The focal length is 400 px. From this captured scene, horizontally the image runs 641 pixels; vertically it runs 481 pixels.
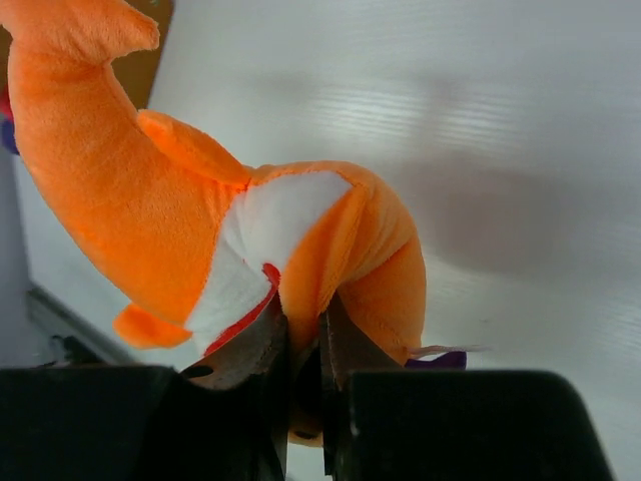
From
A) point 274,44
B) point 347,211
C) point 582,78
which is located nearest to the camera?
point 347,211

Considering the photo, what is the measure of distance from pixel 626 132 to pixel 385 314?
0.536 ft

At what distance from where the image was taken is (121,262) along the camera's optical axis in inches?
6.08

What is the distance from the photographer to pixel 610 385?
22.3 centimetres

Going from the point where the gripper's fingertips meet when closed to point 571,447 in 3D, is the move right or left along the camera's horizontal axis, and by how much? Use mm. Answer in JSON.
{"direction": "right", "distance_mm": 25}

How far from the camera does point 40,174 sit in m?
0.144

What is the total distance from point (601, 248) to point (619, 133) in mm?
60

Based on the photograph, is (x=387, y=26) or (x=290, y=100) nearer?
(x=387, y=26)

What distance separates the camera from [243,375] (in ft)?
0.228

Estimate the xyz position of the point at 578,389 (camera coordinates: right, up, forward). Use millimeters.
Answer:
(152, -87, 233)

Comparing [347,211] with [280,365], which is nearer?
[280,365]

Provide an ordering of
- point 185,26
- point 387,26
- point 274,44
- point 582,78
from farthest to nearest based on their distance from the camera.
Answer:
point 185,26
point 274,44
point 387,26
point 582,78

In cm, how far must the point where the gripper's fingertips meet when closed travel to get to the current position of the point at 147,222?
6.8

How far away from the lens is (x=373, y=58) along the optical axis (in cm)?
26.6

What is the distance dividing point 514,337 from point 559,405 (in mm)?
244

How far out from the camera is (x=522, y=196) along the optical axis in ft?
0.755

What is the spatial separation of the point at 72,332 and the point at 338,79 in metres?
0.654

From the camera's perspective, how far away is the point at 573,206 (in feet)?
0.710

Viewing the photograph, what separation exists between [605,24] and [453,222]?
12.6 cm

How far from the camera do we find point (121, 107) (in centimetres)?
14.8

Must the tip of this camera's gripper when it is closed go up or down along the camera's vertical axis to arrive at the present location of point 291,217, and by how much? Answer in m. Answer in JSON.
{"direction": "up", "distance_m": 0.027}

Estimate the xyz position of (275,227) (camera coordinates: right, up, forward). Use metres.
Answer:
(-0.015, 0.005, 0.131)

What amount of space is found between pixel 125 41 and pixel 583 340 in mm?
270

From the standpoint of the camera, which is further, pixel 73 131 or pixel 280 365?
pixel 73 131

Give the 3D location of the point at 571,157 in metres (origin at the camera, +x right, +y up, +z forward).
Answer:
(0.135, 0.046, 0.212)

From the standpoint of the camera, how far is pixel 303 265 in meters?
0.118

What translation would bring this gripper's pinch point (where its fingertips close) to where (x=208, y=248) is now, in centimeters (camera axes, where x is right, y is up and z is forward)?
(-3.8, 1.7, 0.3)
